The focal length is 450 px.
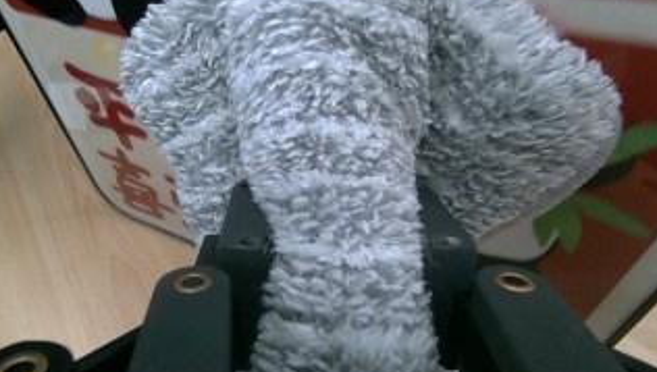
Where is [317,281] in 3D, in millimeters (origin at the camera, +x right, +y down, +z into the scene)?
(-2, 16, 76)

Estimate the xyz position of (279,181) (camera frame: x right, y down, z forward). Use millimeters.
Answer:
(-9, -1, 81)

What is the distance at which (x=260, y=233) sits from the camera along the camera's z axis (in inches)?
3.19

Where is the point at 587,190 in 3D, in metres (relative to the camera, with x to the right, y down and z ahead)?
(0.078, 0.001, 0.144)

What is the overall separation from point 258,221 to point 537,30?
0.064 metres

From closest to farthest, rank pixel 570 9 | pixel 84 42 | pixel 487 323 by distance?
pixel 487 323 < pixel 570 9 < pixel 84 42

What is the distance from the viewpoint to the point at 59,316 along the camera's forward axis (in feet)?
0.945

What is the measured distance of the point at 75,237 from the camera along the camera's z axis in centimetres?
31.5

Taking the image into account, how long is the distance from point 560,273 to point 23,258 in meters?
0.343

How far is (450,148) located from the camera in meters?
0.097

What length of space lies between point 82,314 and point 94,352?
0.261 meters

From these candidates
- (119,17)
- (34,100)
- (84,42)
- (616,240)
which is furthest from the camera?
(34,100)

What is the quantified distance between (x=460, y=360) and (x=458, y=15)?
6.3 centimetres

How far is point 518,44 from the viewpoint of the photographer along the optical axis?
0.287ft

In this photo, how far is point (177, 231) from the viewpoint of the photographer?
11.53 inches

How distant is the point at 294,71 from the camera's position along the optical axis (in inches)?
3.23

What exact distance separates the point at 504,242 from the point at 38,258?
1.029 feet

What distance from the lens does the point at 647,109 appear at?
4.78 inches

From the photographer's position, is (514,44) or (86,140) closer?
(514,44)

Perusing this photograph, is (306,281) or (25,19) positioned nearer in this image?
(306,281)

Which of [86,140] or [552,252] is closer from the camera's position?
[552,252]

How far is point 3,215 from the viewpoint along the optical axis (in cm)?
33.8
